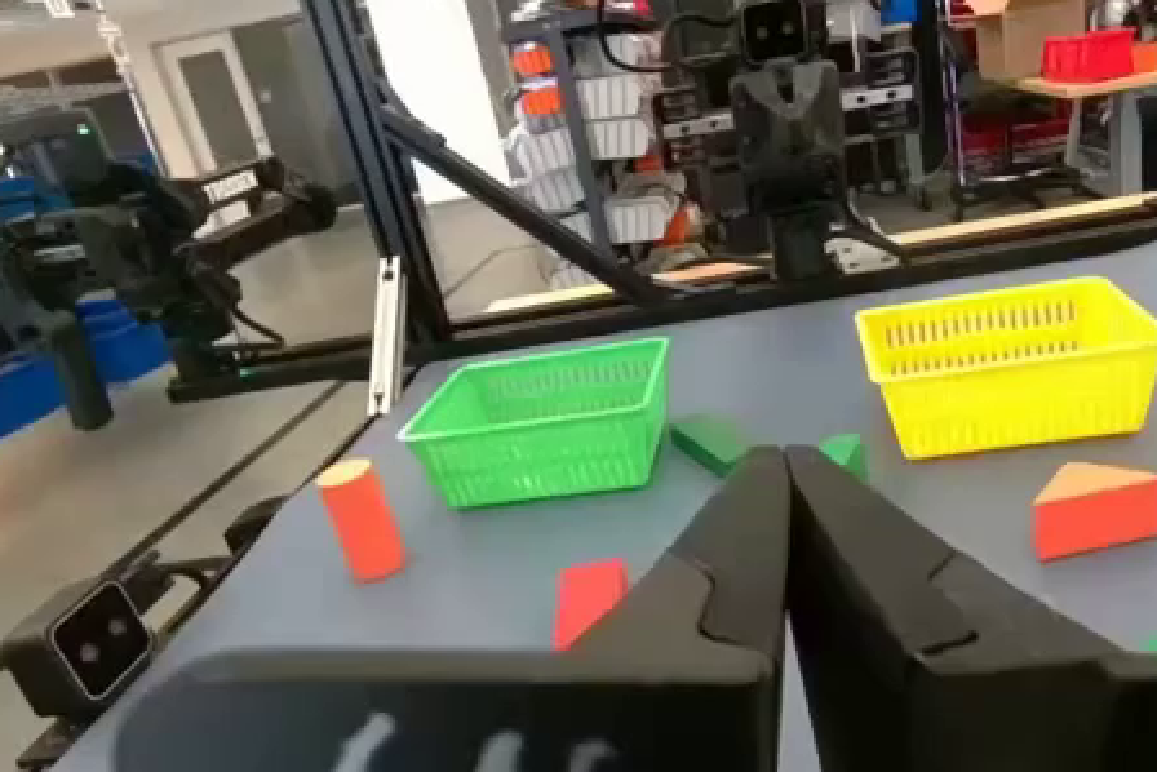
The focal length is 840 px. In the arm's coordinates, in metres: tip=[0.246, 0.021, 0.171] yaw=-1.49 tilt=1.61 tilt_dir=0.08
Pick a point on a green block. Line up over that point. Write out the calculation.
Green block: pixel (708, 437)
Where the gripper would land: below the picture
Error right in the picture ≈ -0.035 m
Error up in the picture ≈ 0.358 m
Picture right, in the arm's axes = (cos(yaw), sin(yaw)) = (cos(-1.49), sin(-1.49)) = (0.081, -0.997)
Picture up, in the arm's axes = (-sin(yaw), cos(yaw)) = (0.997, 0.081)
Move = error right · picture right + error up · picture up = -0.035 · (0.081, -0.997) + 0.358 · (0.997, 0.081) = (0.354, 0.064) m
New position = tip + move = (0.246, 0.021) + (0.354, 0.064) = (0.600, 0.085) m
Length of the move = √(0.354² + 0.064²) = 0.360 m
Lined up to begin with (within 0.02 m)? 0.360 ≥ 0.02, so no
